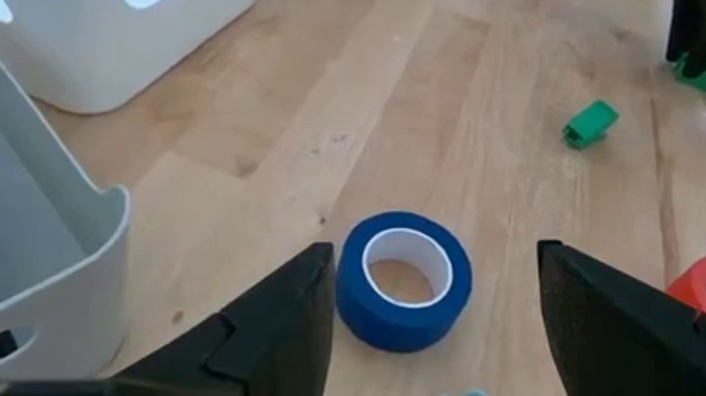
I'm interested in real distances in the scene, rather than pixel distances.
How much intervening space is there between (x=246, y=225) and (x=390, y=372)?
3.88 inches

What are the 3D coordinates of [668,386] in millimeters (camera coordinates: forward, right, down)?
(65, 37, 22)

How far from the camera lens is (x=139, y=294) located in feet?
0.81

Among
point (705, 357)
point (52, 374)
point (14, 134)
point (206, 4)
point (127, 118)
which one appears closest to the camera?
point (705, 357)

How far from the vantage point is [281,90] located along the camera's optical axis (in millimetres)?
350

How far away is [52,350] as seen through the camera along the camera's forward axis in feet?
0.61

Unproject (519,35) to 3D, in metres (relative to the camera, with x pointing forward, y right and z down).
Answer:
(0.450, 0.138, -0.135)

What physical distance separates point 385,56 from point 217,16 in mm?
117

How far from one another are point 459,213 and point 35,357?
20.9cm

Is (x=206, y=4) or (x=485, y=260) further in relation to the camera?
(x=206, y=4)

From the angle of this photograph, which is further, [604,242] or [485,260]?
[604,242]

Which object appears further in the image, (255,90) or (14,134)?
(255,90)

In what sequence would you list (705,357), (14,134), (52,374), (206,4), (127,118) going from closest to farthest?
(705,357) < (52,374) < (14,134) < (127,118) < (206,4)

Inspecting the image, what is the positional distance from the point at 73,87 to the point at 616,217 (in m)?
0.31

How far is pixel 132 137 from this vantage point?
30.4cm

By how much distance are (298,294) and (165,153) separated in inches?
9.45

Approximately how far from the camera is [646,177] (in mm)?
362

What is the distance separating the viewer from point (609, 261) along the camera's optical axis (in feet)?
1.01

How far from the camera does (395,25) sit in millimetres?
424

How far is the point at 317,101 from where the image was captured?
0.35 m

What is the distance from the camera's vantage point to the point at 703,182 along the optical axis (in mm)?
370

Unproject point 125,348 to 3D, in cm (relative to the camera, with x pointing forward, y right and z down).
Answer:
(23.3, -9.1, 6.0)

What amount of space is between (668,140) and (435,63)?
18.0 centimetres
